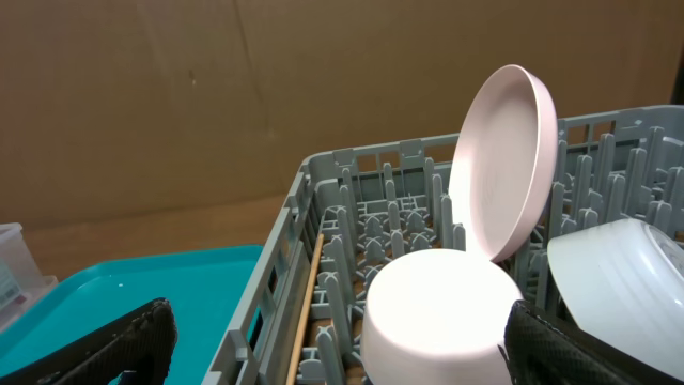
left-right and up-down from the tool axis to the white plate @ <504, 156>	Right by 16 cm, down by 4 cm
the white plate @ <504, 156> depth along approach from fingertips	24 cm
